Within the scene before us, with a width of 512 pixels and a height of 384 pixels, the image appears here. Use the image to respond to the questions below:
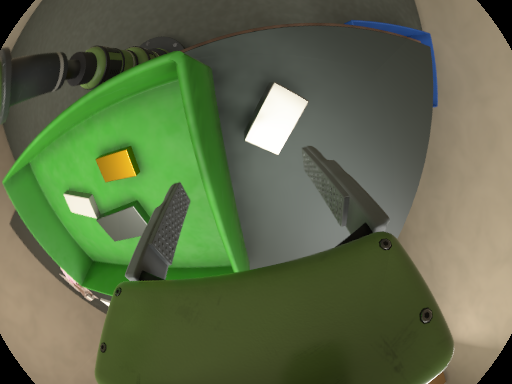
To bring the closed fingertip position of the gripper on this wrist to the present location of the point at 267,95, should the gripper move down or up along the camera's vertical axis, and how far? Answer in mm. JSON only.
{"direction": "up", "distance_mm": 122}

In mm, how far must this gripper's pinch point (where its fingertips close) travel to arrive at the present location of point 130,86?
183

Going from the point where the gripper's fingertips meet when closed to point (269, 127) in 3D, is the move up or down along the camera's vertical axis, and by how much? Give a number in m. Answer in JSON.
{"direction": "up", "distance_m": 0.082}

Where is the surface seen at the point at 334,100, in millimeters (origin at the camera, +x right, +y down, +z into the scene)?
(144, -168, 272)

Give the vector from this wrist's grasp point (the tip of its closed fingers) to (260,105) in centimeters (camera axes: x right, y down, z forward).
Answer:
(1.8, -11.4, 9.3)

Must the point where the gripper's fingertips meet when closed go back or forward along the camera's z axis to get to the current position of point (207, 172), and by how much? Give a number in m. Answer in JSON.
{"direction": "forward", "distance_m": 0.030}

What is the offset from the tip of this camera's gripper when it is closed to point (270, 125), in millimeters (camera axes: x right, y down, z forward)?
(33, -85, 102)

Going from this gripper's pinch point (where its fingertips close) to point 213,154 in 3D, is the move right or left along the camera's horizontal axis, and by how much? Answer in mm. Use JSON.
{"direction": "left", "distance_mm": 40}

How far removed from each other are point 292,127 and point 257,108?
0.06 meters

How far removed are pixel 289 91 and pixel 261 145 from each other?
0.09 meters

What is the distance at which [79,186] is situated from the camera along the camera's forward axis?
1.010 ft

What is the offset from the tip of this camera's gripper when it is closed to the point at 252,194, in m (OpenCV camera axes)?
(0.004, 0.019, 0.231)

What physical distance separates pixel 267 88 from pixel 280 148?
9.8cm

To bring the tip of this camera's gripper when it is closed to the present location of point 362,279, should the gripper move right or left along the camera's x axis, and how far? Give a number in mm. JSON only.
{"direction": "right", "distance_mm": 38}

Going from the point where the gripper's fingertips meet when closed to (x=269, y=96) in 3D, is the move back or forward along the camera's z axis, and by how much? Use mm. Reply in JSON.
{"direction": "forward", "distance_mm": 77}

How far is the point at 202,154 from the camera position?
0.535 feet

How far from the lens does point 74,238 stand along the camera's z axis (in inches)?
16.65

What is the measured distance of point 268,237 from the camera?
0.46 metres

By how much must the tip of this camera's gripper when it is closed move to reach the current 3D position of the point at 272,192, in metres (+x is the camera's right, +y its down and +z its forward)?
(0.047, 0.015, 0.232)

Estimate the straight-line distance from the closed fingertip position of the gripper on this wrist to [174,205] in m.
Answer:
0.06
